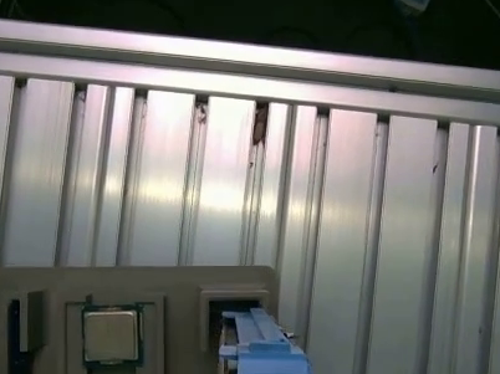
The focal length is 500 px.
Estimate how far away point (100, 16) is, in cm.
117.4
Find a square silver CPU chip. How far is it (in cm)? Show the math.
Pixel: (111, 328)
Endpoints: (83, 336), (138, 336)
Apparent span = 138 - 83 = 55 px
Real span ≈ 3.3 cm
Distance from the camera = focal length × real span / apparent span = 500 × 3.3 / 55 = 30.0 cm
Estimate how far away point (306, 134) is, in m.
0.325
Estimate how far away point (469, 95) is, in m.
0.330
